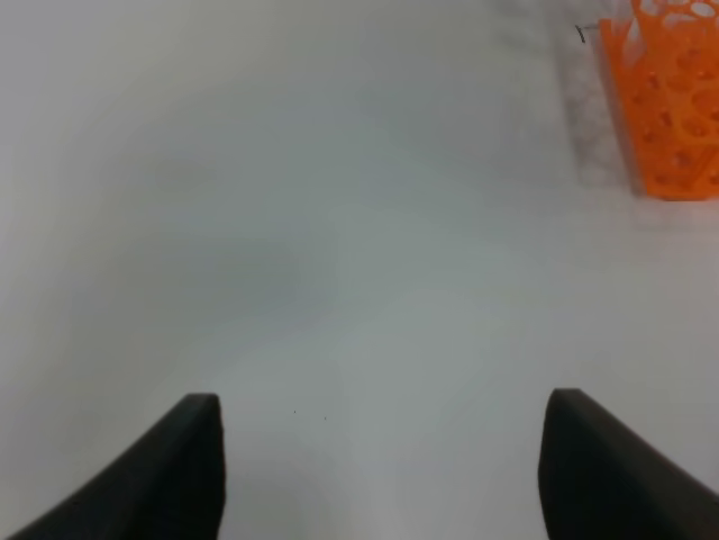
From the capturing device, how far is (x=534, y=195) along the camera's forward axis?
460 millimetres

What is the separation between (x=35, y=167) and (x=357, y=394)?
0.880 feet

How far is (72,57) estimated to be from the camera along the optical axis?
518 mm

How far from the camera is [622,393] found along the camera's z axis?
0.39 meters

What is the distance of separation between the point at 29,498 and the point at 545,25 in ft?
1.60

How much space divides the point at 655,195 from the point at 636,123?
5.5 centimetres

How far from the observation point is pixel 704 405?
38.4 cm

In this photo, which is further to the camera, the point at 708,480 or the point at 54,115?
the point at 54,115

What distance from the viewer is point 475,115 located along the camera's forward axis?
19.64 inches

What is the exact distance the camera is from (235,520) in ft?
1.13

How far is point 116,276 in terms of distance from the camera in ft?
1.37

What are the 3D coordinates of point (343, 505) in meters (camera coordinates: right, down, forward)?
(-0.008, 0.121, 0.349)

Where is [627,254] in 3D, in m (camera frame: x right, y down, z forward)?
(0.171, -0.008, 0.437)

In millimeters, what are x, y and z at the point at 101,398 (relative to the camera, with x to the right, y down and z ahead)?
(-140, 72, 376)

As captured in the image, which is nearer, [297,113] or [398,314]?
[398,314]

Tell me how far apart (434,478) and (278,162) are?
0.23 meters

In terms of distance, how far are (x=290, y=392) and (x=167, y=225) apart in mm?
140

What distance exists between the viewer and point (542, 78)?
52.0cm

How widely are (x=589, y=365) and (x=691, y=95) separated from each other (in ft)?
0.61

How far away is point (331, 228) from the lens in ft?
1.45

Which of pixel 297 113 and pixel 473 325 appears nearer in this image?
pixel 473 325
